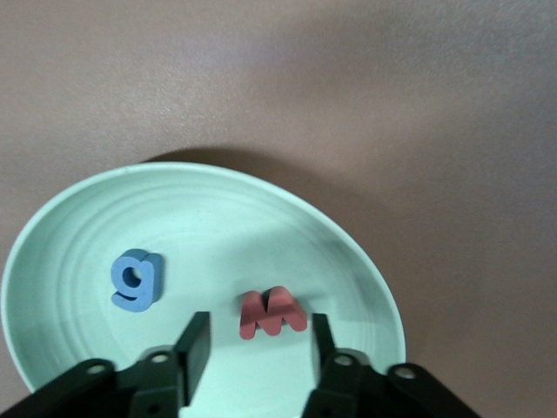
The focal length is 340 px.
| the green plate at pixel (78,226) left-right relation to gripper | left |
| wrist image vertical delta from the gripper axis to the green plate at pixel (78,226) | up 6cm |
